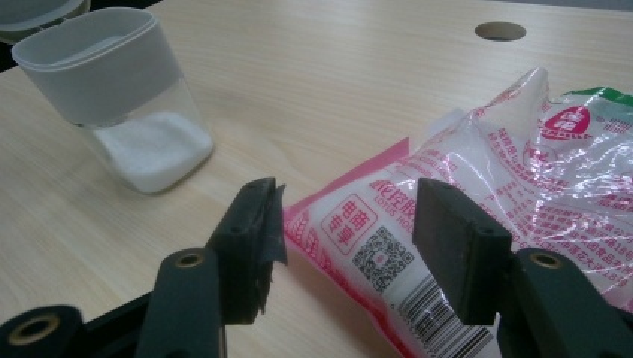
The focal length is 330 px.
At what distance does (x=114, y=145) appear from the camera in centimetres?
20.7

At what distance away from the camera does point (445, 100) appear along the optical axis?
272 mm

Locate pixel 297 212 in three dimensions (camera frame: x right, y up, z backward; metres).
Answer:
(-0.010, -0.019, -0.185)

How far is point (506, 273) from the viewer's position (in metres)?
0.07

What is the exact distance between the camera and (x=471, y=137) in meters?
0.15

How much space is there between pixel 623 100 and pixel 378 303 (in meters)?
0.16

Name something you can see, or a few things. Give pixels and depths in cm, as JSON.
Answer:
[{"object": "container", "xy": [120, 97], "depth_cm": 18.6}, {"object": "bag", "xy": [524, 170], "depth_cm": 14.5}]

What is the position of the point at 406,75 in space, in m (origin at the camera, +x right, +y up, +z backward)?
(0.086, 0.098, -0.305)

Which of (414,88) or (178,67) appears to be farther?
(414,88)

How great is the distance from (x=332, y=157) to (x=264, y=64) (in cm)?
17.2

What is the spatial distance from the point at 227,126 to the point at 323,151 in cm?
9.6

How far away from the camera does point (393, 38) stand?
1.179 feet

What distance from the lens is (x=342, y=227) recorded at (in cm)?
15.8

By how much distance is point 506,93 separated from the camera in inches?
6.59

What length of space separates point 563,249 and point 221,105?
0.934 feet

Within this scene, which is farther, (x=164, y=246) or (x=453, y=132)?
(x=164, y=246)

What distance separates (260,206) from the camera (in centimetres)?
8.1

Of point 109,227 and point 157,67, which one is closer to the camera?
point 157,67
